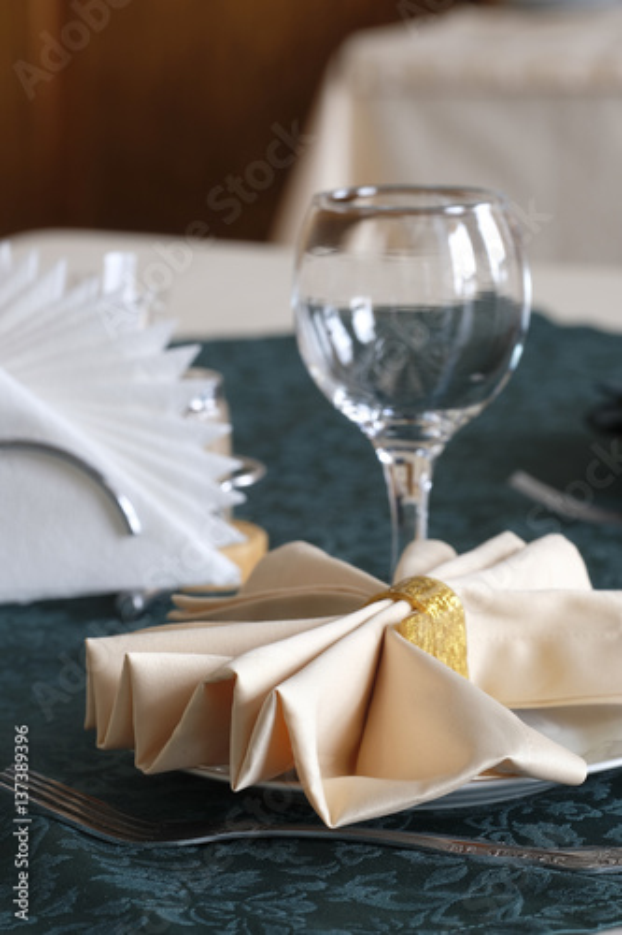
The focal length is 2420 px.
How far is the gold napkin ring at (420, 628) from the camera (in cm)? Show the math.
Opposite edges: (382, 592), (467, 677)
Physical size ≈ 3.3 cm
Size in the image = √((467 − 382)² + (677 − 592)²) = 120 px
Distance from the camera = focal length × physical size ÷ size in the image = 2420 × 3.3 ÷ 120 = 66.5 cm
